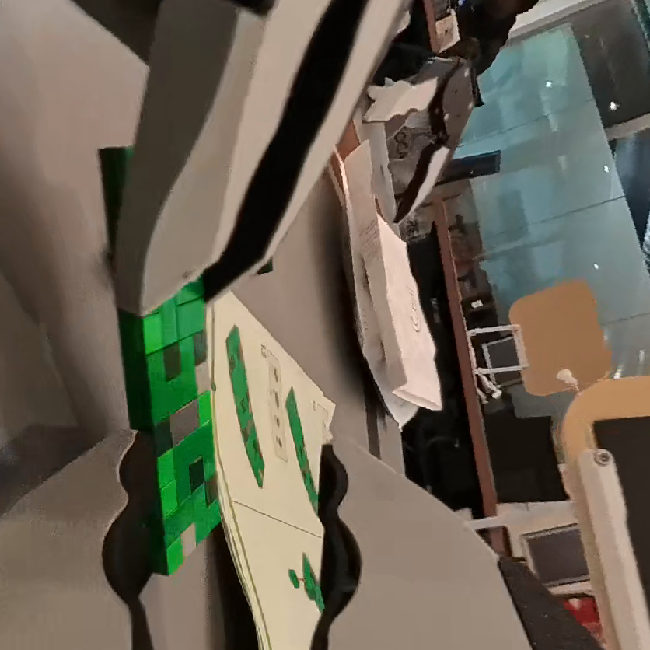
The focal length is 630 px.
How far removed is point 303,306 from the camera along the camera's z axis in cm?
41.3

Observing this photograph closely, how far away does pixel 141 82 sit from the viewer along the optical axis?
9.82 inches

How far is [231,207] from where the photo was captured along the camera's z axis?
4.83 inches

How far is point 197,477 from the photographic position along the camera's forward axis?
15.6cm

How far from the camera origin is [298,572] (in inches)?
9.80
